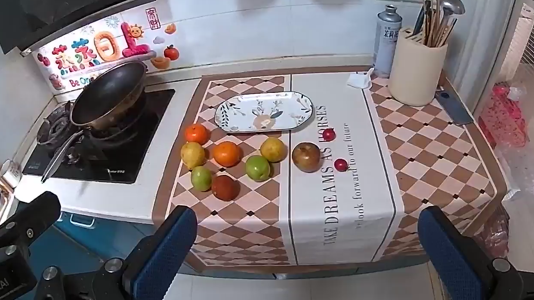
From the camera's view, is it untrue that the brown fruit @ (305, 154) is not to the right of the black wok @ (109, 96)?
yes
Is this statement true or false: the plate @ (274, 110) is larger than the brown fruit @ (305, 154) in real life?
true
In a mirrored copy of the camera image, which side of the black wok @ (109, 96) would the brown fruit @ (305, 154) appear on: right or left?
left
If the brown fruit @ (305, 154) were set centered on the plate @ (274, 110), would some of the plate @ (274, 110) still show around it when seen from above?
yes
